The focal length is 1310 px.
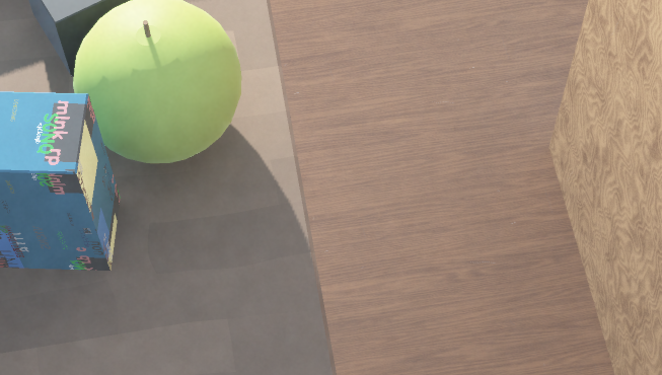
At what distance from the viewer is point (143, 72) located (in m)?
0.602

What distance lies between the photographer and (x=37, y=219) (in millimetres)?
588

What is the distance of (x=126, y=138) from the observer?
24.25 inches

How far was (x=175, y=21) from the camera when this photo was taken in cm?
61.5

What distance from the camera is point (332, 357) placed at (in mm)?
612

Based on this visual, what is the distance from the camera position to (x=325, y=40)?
1.698 metres

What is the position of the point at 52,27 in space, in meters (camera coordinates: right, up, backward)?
(-0.142, 0.081, -0.664)

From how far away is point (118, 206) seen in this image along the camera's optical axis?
64.7 centimetres

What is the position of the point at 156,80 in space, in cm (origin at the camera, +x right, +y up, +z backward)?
(-8.1, 4.9, -60.2)

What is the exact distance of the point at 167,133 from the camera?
612mm

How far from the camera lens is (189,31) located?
2.013 feet
